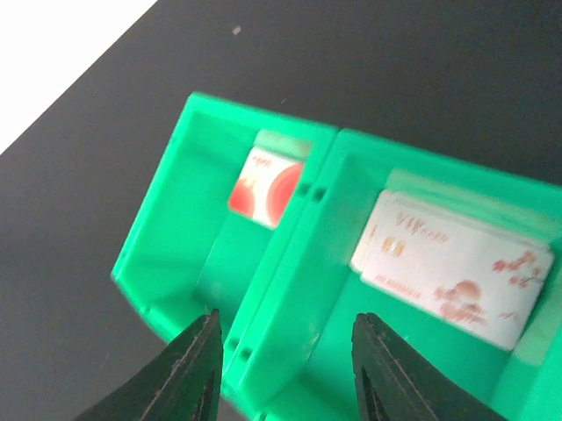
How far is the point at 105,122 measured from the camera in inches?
17.19

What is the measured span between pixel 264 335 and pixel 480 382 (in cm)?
12.0

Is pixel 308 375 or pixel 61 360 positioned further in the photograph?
pixel 61 360

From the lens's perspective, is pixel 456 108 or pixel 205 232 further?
pixel 205 232

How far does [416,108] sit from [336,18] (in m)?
0.114

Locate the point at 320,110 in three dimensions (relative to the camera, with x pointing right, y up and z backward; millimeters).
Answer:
(35, 81, -275)

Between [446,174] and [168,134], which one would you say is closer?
[446,174]

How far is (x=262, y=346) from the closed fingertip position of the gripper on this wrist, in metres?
0.084

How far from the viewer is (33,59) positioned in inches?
18.43

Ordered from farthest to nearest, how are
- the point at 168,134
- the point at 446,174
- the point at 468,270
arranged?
1. the point at 168,134
2. the point at 468,270
3. the point at 446,174

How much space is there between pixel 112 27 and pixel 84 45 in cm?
4.9

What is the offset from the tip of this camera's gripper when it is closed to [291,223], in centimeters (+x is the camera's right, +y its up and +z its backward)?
(0.4, 2.7, -8.1)

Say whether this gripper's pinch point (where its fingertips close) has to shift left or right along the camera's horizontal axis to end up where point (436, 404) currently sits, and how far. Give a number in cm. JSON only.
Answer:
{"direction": "right", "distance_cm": 2.1}

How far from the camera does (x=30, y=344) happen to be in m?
0.417

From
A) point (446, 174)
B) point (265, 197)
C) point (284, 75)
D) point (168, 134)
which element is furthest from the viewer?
point (168, 134)

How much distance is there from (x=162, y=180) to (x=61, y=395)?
0.296 m

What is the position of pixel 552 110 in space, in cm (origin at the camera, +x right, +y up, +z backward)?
(15.9, 5.9, -19.6)

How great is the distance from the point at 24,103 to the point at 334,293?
1.863 feet

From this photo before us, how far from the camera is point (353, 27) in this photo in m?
0.277

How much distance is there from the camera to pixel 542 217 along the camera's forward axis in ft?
0.432

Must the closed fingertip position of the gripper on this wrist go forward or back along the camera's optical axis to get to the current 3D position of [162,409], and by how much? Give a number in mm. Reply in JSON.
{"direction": "back", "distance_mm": 42}

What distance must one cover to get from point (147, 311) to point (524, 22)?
12.79 inches

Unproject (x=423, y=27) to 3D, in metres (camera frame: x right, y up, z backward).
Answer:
(0.106, 0.133, -0.246)

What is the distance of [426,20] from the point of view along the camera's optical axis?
0.809ft

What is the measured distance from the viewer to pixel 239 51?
1.112ft

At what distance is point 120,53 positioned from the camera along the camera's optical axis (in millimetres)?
456

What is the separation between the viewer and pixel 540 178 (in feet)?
0.628
